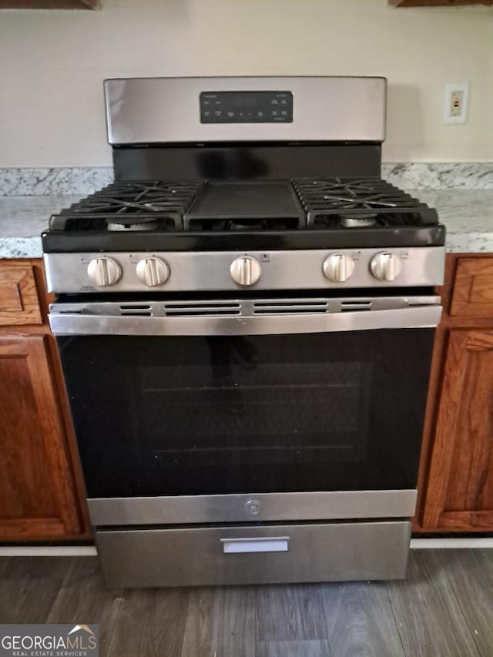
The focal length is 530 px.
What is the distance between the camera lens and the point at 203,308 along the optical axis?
97 cm

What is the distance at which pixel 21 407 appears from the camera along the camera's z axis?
1178 mm

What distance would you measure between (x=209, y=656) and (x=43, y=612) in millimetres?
412

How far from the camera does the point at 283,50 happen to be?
1416 millimetres

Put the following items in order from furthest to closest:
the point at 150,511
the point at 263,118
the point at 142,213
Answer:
the point at 263,118
the point at 150,511
the point at 142,213

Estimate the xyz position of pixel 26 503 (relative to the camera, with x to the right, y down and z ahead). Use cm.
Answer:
(-53, 42, 128)

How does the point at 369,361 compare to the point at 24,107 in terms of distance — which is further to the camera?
the point at 24,107

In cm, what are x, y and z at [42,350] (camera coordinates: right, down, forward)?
(-43, 5, 112)

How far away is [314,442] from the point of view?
3.63 feet

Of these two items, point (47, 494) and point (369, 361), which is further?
point (47, 494)

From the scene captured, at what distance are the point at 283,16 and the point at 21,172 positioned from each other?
32.5 inches

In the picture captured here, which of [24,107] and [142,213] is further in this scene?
[24,107]

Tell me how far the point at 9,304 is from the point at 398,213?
794 mm

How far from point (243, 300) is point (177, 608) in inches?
30.5

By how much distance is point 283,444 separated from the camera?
1110mm

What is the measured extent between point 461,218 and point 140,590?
3.75 feet

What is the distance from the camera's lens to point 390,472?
114 centimetres

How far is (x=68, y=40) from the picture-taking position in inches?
55.2

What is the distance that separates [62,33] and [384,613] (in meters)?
1.65

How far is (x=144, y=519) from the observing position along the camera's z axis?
1174 millimetres

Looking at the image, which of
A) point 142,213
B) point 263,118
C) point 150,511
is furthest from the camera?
point 263,118

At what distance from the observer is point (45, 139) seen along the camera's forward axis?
4.86 feet

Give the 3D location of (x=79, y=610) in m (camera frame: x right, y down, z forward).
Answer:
(-0.39, 0.66, 1.24)
